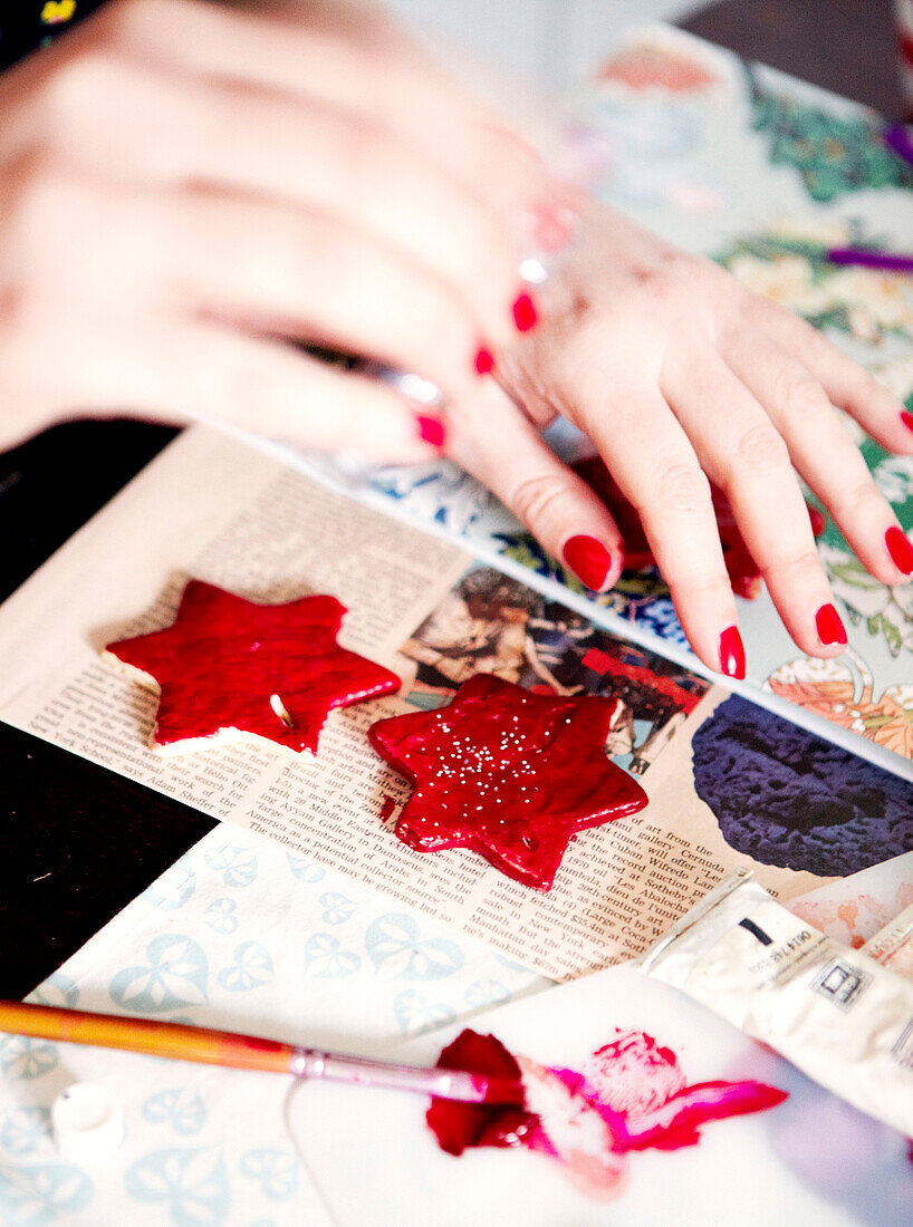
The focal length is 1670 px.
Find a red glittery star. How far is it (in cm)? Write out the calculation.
Location: (248, 670)
Opposite edges: (106, 653), (397, 677)
Size in pixels = sqrt((397 - 106)**2 + (677 - 653)**2) = 292 px
Physical size ~ 7.5 cm
Depth = focal length * physical size / size in pixels = 1670 * 7.5 / 292 = 42.9 cm
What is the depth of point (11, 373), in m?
0.336
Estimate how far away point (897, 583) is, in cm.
46.0
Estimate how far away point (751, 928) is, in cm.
37.3
